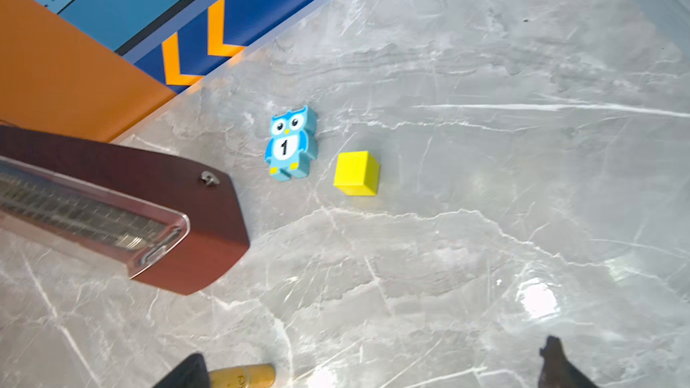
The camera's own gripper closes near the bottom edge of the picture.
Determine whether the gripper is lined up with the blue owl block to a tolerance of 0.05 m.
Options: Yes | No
No
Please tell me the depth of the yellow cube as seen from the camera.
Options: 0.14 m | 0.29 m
0.29 m
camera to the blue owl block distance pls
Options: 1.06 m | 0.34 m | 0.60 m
0.34 m
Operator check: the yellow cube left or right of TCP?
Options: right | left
left
